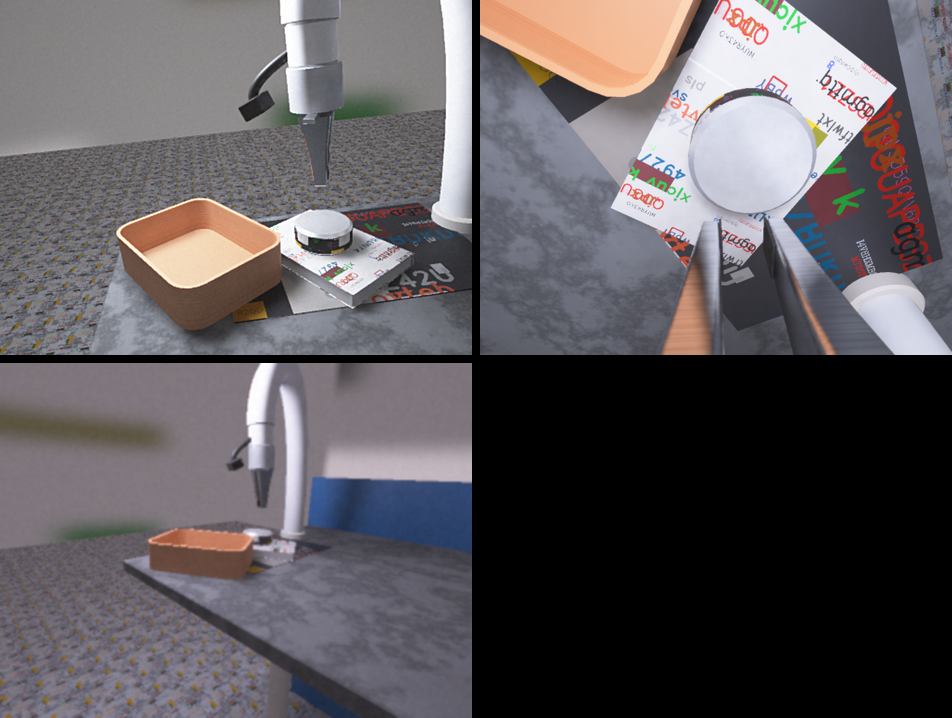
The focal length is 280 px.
lens-to-book @ (742,61) distance (cm)	18.6
the can @ (750,151) z-depth (cm)	17.9
the can @ (750,151) to the book @ (742,61) straight line (cm)	6.1
point (704,14) or point (879,129) farther away	point (879,129)
point (640,34) z distance from camera (cm)	19.4
point (934,182) depth estimate (cm)	26.0
